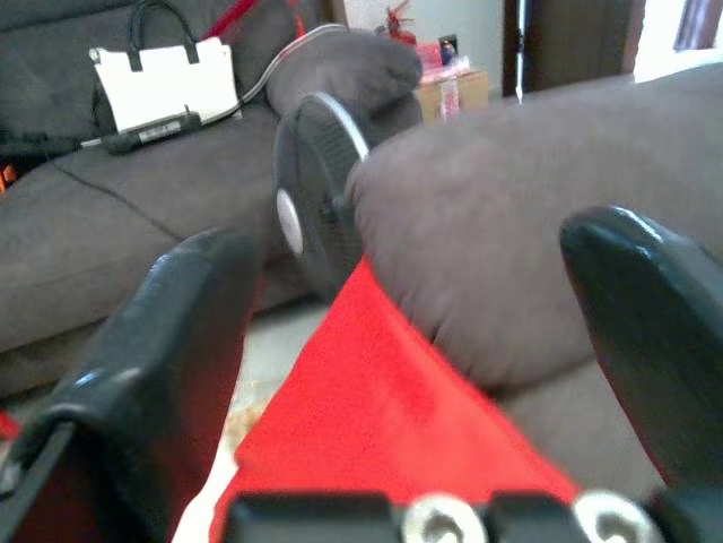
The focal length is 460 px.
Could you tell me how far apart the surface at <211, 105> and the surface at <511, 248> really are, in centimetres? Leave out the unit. 88.3
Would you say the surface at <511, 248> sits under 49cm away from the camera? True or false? True.
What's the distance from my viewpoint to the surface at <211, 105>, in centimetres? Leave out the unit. 102.2
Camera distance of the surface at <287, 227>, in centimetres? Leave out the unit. 69.6
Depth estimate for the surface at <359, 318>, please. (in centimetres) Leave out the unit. 40.6
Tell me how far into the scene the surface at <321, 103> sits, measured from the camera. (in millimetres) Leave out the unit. 603
